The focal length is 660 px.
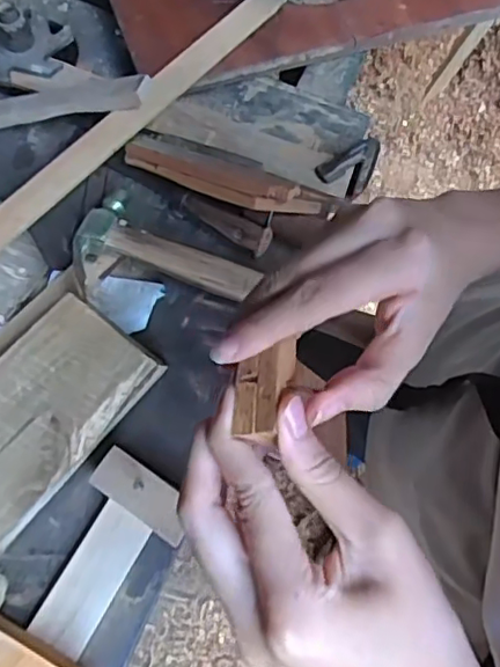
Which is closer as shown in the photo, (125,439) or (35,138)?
(125,439)

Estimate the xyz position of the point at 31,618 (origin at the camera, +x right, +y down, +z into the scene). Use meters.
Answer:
(-0.170, 0.217, 0.590)

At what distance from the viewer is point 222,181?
24.95 inches

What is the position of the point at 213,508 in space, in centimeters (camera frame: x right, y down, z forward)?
(-1.2, 6.1, 26.2)

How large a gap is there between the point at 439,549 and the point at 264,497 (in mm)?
212

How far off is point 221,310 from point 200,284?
1.43 inches

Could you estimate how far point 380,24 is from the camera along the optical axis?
0.74 metres

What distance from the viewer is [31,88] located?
28.46 inches

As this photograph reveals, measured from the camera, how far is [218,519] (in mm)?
261

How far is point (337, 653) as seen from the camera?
0.783 ft

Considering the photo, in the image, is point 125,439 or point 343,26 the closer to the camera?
point 125,439

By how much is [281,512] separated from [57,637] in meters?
0.41

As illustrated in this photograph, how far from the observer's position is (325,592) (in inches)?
9.43

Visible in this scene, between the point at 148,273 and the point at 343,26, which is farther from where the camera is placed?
the point at 343,26

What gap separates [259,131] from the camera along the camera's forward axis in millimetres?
717

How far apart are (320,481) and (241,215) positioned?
44.2 centimetres

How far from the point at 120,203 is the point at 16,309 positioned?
14.0 centimetres

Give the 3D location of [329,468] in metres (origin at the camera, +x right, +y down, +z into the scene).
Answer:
(0.031, 0.048, 0.261)

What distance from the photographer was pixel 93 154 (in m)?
0.65

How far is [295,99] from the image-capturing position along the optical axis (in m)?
0.74
